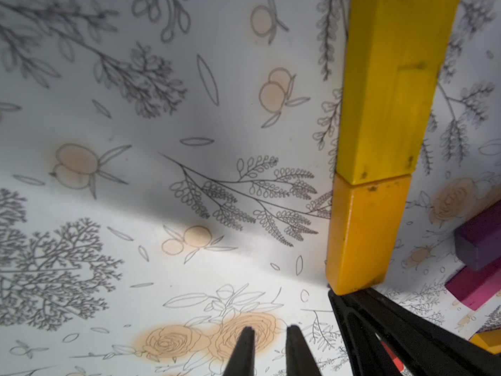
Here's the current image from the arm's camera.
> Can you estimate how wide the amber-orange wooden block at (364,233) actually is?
3.2 centimeters
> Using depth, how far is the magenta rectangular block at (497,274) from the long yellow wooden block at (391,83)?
16.5 centimeters
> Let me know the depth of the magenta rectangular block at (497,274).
16.2 centimeters
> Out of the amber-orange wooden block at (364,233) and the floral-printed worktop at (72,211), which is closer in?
the floral-printed worktop
